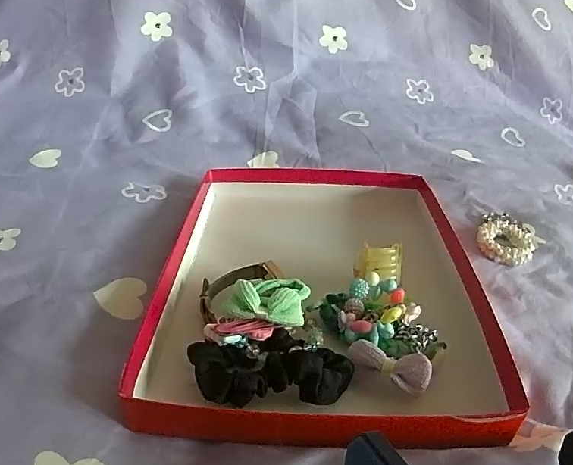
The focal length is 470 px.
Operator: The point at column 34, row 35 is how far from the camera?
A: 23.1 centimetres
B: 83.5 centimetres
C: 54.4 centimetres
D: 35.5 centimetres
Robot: C
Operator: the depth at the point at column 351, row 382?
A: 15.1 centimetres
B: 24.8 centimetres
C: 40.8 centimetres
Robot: B
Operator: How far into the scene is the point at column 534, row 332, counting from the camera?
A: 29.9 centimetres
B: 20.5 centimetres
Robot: A
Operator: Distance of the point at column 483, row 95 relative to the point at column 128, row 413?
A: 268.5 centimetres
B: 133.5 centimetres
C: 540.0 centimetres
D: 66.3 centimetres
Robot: D
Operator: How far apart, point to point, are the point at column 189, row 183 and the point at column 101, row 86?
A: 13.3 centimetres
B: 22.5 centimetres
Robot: B
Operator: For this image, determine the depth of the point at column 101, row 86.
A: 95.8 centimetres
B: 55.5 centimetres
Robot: B
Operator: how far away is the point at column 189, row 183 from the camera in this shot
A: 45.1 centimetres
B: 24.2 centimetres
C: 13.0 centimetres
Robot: A
